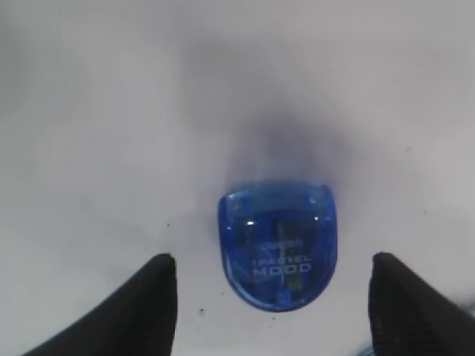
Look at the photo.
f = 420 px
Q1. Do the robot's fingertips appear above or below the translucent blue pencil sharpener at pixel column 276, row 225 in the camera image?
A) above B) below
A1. B

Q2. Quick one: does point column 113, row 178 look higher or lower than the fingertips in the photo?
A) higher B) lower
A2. A

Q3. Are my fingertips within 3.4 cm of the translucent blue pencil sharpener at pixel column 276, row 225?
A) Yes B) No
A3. A

